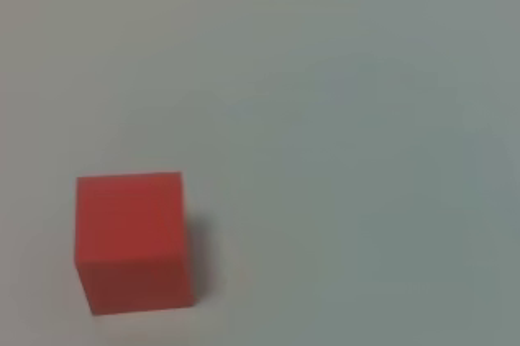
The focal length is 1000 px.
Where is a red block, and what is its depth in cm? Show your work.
Location: (130, 254)
Edges: (125, 175), (137, 311)
Apparent span = √((137 − 125)² + (311 − 175)²) = 137 px
Actual span ≈ 5.3 cm
Depth = focal length × actual span ÷ apparent span = 1000 × 5.3 ÷ 137 = 38.7 cm
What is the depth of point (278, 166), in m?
0.45
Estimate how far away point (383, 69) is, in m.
0.49
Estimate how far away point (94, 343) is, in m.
0.39
